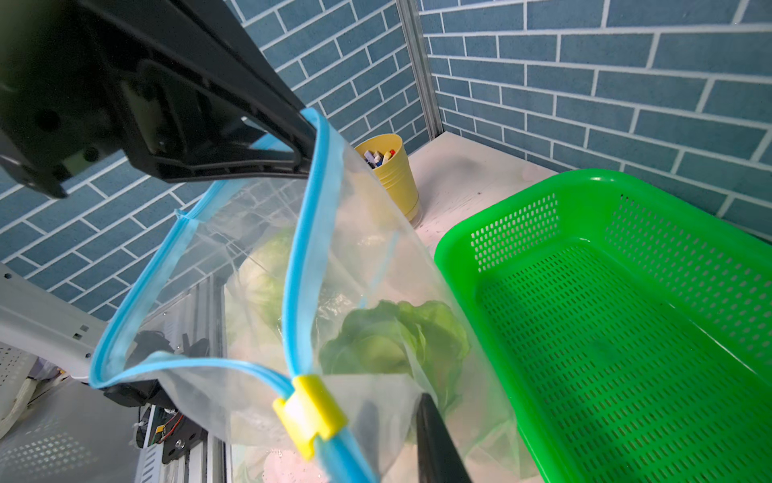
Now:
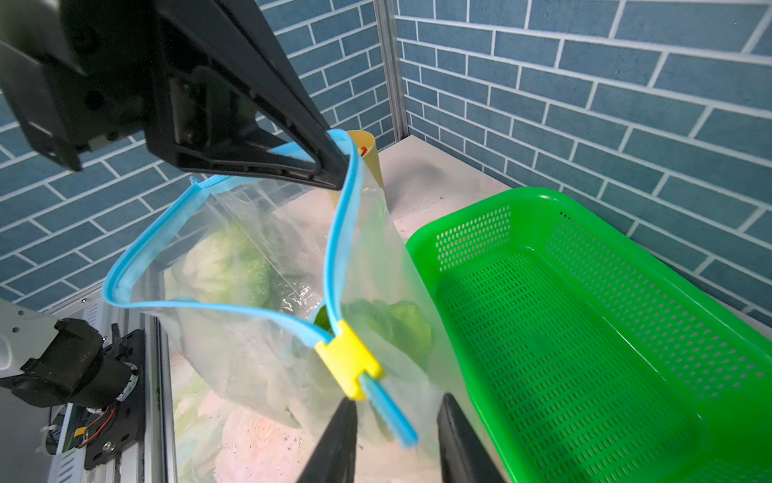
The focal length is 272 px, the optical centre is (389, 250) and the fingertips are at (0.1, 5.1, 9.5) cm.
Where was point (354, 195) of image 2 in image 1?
[326, 195]
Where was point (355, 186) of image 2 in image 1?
[327, 182]
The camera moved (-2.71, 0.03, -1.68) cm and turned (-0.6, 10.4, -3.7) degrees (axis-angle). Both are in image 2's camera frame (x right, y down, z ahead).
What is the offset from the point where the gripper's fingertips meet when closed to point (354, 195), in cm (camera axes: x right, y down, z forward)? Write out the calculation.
Match in image 1: (326, 195)
Lens distortion: small
Without the rotation = (326, 195) rotated by (0.6, -10.4, 3.7) degrees = (275, 183)
Shift in x = 275 - 354 = -79 px
Pixels from centre = 275 - 389 = -114 px
Depth = (focal length · move right - pixels from centre · move ahead) / shift = (272 · (-2.71) - (-114) · (-1.68)) / (-79) = (-737.12 - 191.52) / (-79) = -928.64 / (-79) = 11.8 cm
Right of the camera ≈ -1.5 cm
Down from the camera ≈ -2.2 cm
Offset = (right, down, depth) - fingertips = (-1.5, -2.2, 11.8) - (0.1, 5.1, 9.5) = (-1.6, -7.3, 2.3) cm
If I closed now, would that point be between the fingertips? no
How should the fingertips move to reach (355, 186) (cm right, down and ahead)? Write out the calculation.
Match in image 1: (327, 182)
Lens distortion: small
Without the rotation = (327, 182) rotated by (0.6, -10.4, 3.7) degrees = (277, 169)
Shift in x = 277 - 355 = -78 px
Pixels from centre = 277 - 389 = -112 px
Depth = (focal length · move right - pixels from centre · move ahead) / shift = (272 · (-2.71) - (-112) · (-1.68)) / (-78) = (-737.12 - 188.16) / (-78) = -925.28 / (-78) = 11.9 cm
Right of the camera ≈ -1.5 cm
Down from the camera ≈ -2.6 cm
Offset = (right, down, depth) - fingertips = (-1.5, -2.6, 11.9) - (0.1, 5.1, 9.5) = (-1.6, -7.7, 2.4) cm
If I closed now, would that point be between the fingertips? no
